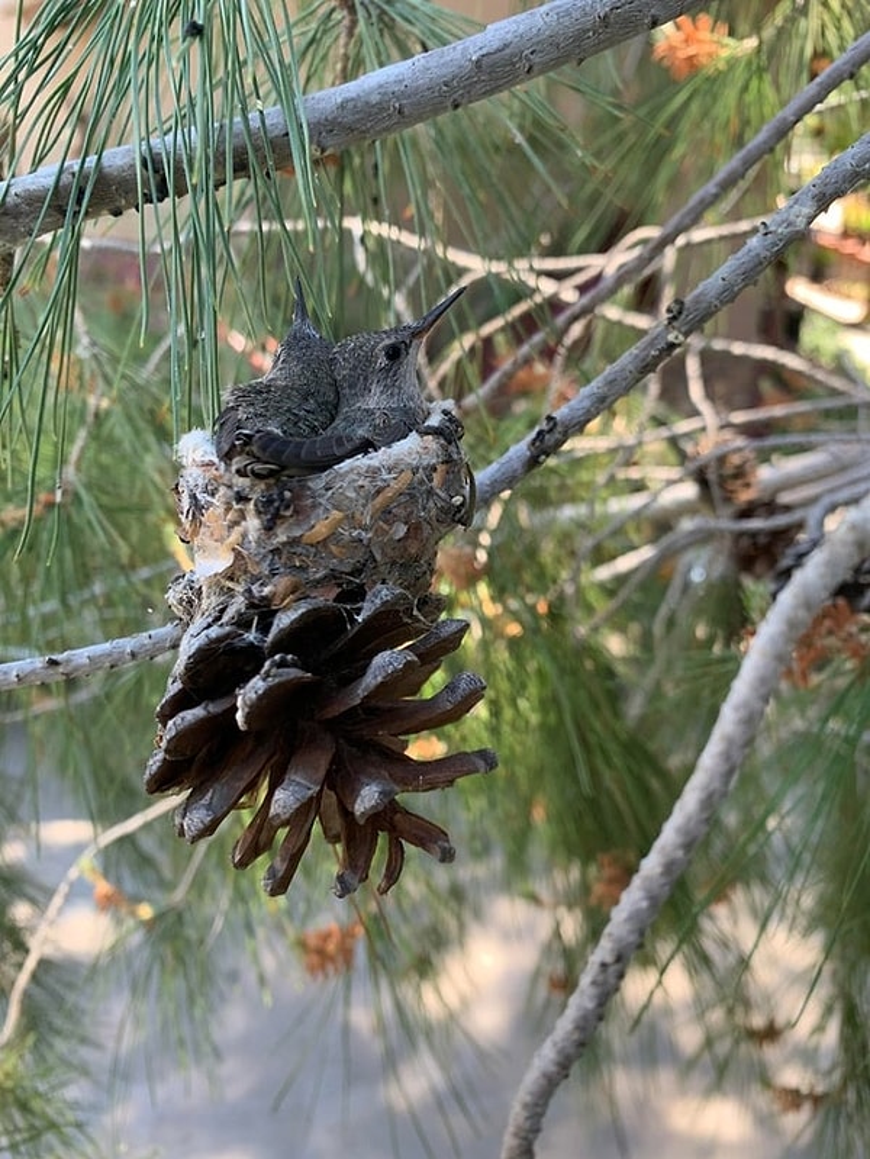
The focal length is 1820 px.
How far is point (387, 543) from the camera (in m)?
0.279
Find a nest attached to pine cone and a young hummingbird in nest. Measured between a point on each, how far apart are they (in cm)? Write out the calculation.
Nest attached to pine cone: at (315, 656), depth ≈ 25.6 cm
Young hummingbird in nest: at (361, 399), depth ≈ 30.3 cm
Difference across the image ≈ 4.1 cm
Depth difference = 30.3 − 25.6 = 4.7 cm
Straight-line distance = √(difference across the image² + depth difference²) = √(4.1² + 4.7²) = 6.2 cm
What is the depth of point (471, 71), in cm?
26.1
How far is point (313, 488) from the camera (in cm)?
27.0
